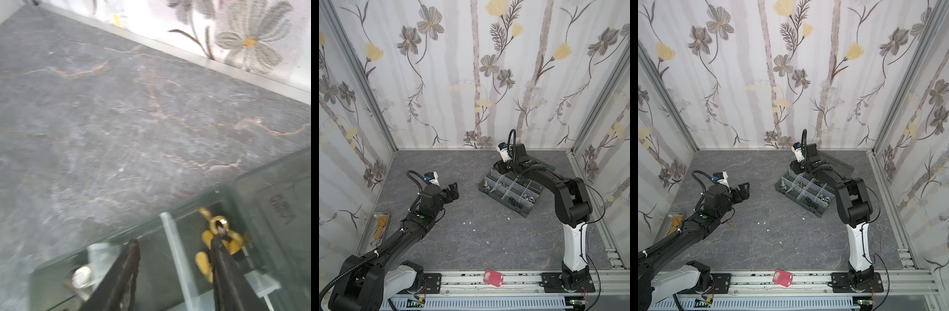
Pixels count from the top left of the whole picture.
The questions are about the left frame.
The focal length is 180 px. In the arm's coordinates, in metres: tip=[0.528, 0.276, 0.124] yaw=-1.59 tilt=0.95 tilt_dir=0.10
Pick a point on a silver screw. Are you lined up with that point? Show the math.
Silver screw: pixel (81, 277)
Going straight down, the gripper lands at: (186, 250)
Gap right in the image: about -0.085 m
Gap up in the image: about -0.020 m
Image right, in the arm's axes = (cos(yaw), sin(yaw)) = (cos(-1.59), sin(-1.59)) = (-0.019, -1.000)
Image up, in the arm's axes = (-sin(yaw), cos(yaw)) = (1.000, -0.019)
Move = gap right * image right + gap up * image up = -0.085 * (-0.019, -1.000) + (-0.020) * (1.000, -0.019) = (-0.018, 0.085) m
Goal = tip + move = (0.528, 0.276) + (-0.018, 0.085) = (0.510, 0.361) m
Length of the move = sqrt((-0.018)^2 + 0.085^2) = 0.087 m
Lined up (within 0.02 m)? 0.087 >= 0.02, so no
